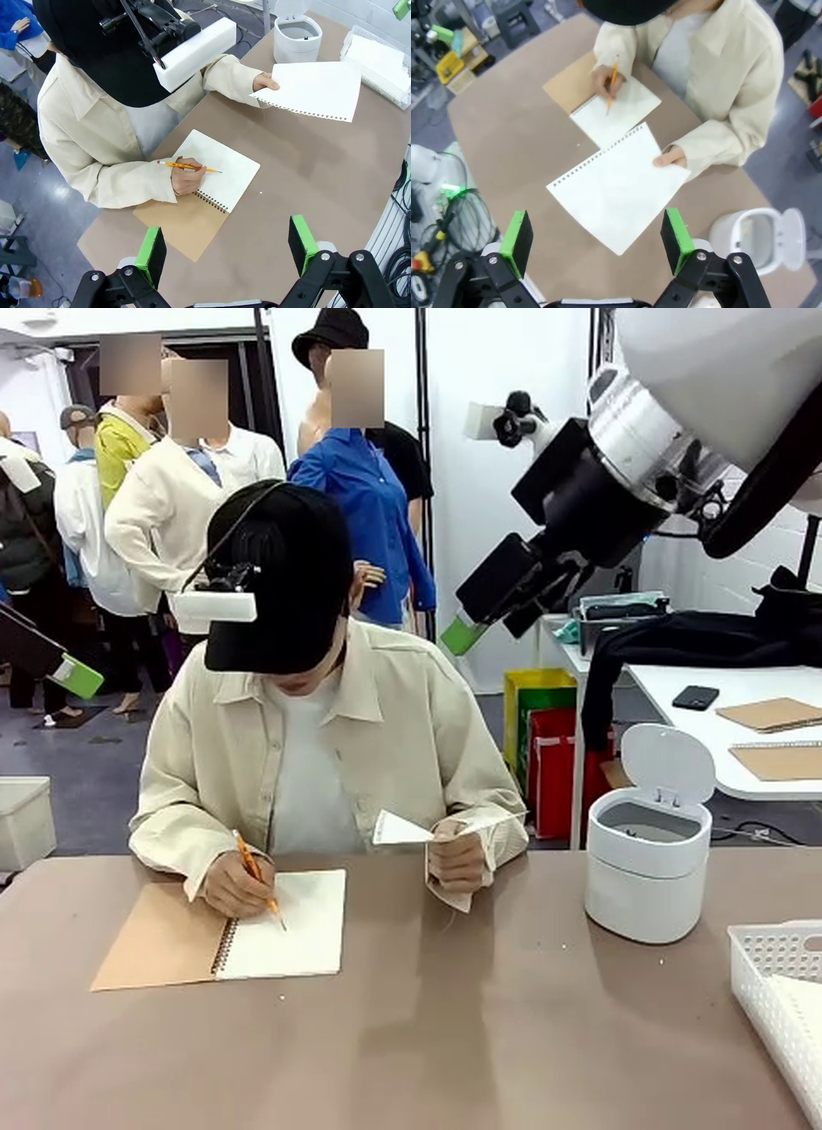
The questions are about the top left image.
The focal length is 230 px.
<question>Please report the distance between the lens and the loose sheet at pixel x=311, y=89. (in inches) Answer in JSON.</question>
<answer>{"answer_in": 15.7}</answer>
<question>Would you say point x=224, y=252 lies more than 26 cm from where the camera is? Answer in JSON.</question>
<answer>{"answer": true}</answer>
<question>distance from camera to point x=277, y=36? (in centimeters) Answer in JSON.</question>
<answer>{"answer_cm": 56.7}</answer>
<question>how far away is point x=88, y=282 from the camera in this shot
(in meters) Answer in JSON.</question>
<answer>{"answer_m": 0.090}</answer>
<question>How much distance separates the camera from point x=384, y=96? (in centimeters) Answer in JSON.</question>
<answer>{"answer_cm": 55.9}</answer>
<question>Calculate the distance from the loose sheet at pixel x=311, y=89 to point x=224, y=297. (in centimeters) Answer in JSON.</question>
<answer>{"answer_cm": 47.4}</answer>
